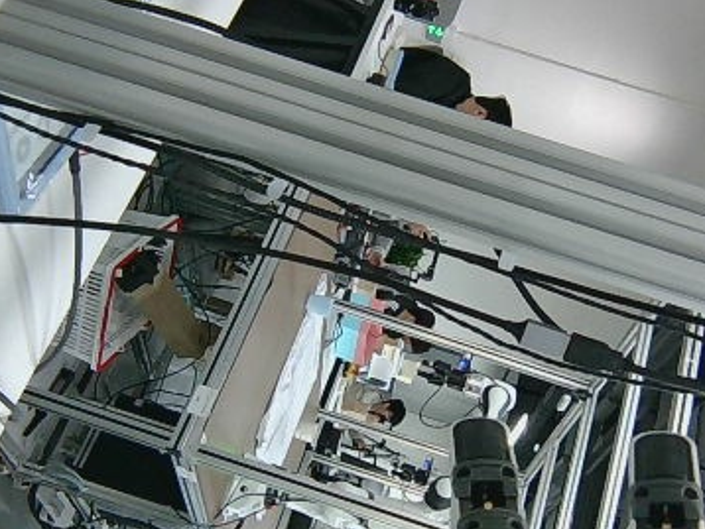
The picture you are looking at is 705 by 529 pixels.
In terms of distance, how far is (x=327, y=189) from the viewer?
0.510m

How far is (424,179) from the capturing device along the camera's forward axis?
49.5 cm

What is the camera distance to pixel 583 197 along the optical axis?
48.7cm

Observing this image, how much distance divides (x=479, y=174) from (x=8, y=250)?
707 mm

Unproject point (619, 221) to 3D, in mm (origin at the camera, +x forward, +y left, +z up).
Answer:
(481, -141, 23)

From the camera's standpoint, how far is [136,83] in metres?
0.526

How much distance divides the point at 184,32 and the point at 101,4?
53mm

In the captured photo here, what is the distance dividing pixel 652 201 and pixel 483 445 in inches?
11.44

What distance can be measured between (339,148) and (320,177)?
0.019 meters

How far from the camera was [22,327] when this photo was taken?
1.147 meters

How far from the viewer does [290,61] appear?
53.2 cm

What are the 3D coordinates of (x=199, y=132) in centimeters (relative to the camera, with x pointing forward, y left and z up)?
(51.4, 8.3, 7.1)

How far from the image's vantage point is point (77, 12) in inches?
21.35

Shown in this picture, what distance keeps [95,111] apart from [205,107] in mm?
63

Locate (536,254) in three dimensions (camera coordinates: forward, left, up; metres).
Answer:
(0.493, -0.100, 0.005)

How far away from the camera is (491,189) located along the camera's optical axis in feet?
1.615

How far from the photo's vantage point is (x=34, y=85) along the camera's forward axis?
0.530 m

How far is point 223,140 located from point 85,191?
60.6cm
